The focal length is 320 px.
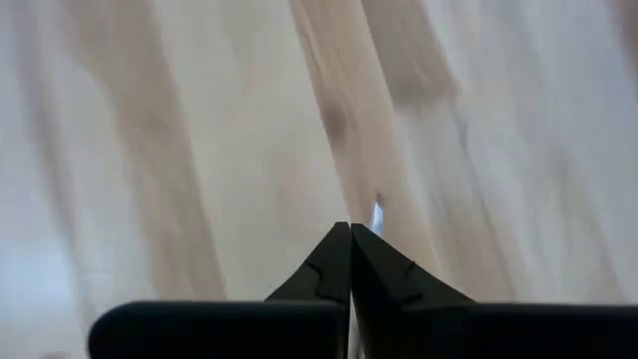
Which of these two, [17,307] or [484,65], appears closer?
[484,65]

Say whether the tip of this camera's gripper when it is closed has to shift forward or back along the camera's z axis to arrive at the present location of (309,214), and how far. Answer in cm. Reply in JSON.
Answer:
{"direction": "forward", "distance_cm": 8.7}

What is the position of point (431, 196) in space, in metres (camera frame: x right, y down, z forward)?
(0.065, 0.009, 0.188)

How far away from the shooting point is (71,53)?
22.0 cm

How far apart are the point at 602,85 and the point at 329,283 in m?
0.21

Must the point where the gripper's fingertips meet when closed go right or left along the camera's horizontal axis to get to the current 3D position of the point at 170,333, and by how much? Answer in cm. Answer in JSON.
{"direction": "left", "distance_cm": 2.7}

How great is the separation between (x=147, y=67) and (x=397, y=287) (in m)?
0.22

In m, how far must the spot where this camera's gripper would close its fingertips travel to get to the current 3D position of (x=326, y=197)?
0.09

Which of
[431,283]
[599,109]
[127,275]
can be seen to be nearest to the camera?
[431,283]

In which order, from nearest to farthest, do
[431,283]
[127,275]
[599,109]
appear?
[431,283] → [599,109] → [127,275]

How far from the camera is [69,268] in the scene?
0.21m

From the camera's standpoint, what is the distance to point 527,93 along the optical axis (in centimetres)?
18.4

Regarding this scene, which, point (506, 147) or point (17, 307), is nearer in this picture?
point (506, 147)

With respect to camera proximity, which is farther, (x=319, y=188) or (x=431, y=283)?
(x=319, y=188)

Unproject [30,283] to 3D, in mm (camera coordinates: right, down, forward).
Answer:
(-194, 68, 216)

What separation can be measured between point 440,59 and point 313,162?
96mm

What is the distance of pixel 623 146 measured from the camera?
0.18 meters

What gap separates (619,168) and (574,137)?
1.11 inches

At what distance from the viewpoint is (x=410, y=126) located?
0.19 meters

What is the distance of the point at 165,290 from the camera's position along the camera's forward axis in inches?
8.05

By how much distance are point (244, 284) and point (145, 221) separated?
0.08 meters

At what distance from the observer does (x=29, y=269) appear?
0.709 ft

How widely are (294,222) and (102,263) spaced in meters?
0.13

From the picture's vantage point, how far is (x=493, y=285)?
182mm

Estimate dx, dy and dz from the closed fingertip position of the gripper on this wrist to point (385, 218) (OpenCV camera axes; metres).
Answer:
(0.028, 0.004, 0.082)

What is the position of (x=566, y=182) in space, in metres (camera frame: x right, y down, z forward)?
(0.138, 0.001, 0.180)

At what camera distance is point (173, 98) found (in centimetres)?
20.9
